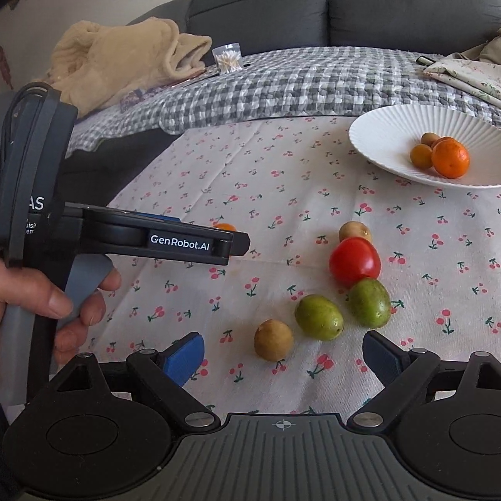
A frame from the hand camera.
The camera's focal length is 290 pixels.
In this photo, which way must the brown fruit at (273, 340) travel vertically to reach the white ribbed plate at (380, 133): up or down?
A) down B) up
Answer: B)
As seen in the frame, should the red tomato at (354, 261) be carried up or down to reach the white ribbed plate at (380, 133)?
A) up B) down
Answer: A)
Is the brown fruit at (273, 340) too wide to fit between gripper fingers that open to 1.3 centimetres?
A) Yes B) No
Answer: A)
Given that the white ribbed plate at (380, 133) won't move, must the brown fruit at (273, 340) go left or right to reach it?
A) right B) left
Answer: A)
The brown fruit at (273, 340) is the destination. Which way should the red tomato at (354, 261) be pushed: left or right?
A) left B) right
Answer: A)
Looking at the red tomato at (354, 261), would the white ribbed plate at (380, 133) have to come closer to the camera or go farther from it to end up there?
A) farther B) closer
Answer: B)
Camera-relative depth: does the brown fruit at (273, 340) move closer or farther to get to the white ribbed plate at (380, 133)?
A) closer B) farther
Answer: B)
